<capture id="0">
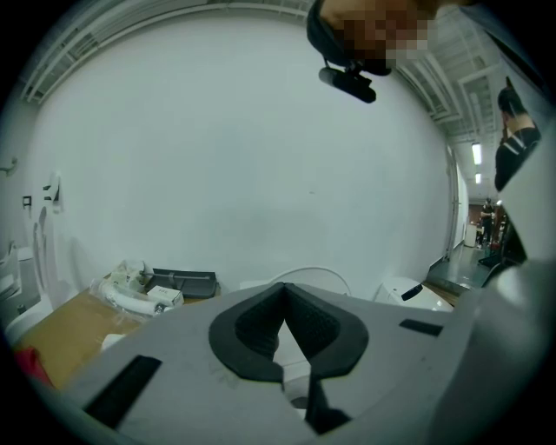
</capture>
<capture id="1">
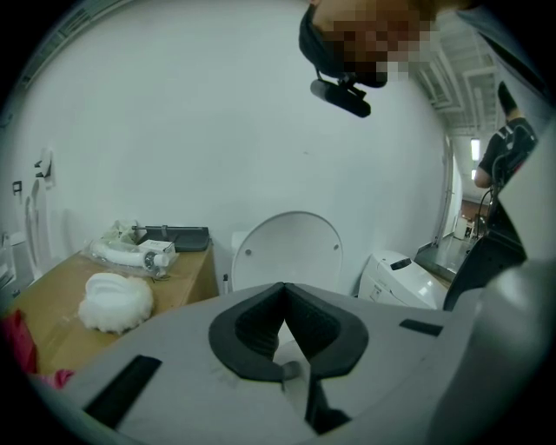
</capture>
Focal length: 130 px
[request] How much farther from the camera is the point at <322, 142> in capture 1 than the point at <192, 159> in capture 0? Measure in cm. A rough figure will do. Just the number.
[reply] 11
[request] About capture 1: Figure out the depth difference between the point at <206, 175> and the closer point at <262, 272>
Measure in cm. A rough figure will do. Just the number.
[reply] 9
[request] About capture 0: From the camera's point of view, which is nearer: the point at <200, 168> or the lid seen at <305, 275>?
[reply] lid seen at <305, 275>
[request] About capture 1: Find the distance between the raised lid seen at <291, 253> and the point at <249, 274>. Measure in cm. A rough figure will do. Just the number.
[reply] 13
